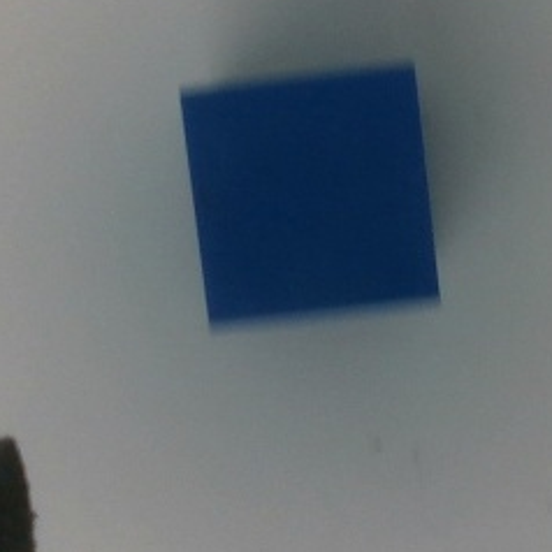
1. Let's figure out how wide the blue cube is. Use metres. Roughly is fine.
0.05 m.
